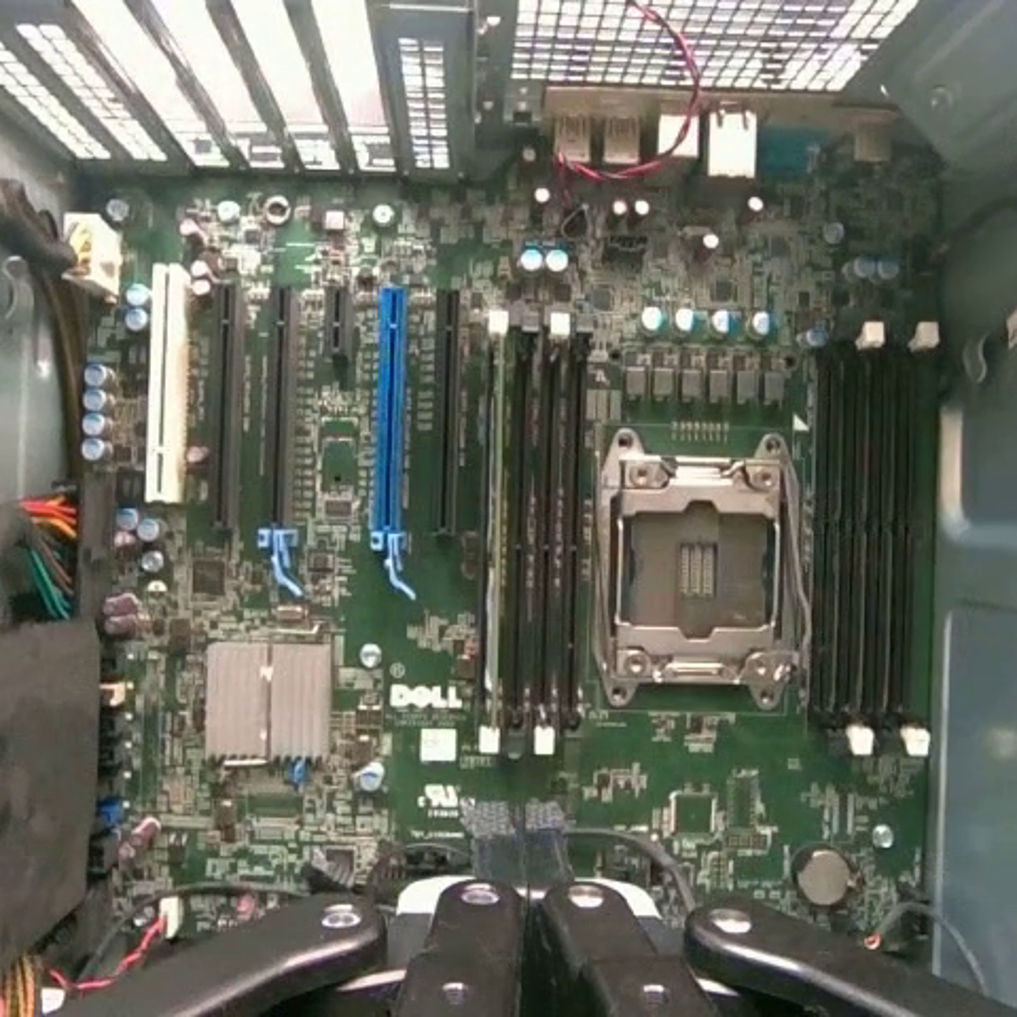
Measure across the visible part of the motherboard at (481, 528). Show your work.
Physical span ≈ 30.3 cm
Opposite edges: (117, 522), (931, 536)
Apparent span = √((931 − 117)² + (536 − 522)²) = 814 px
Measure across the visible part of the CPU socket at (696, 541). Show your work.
Physical span ≈ 8.3 cm
Opposite edges: (696, 458), (696, 683)
Apparent span = 683 − 458 = 225 px
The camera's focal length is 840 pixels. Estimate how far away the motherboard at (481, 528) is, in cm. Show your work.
Depth = focal length × physical span / apparent span = 840 × 30.3 / 814 = 31.3 cm
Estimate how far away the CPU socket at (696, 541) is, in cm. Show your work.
Depth = focal length × physical span / apparent span = 840 × 8.3 / 225 = 31.0 cm
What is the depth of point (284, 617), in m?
0.309
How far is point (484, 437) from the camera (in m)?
0.312
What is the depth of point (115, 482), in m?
0.309
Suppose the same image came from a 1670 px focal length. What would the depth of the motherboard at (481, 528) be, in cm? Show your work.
Depth = focal length × physical span / apparent span = 1670 × 30.3 / 814 = 62.2 cm
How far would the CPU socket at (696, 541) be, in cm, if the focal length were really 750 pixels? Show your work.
Depth = focal length × physical span / apparent span = 750 × 8.3 / 225 = 27.7 cm
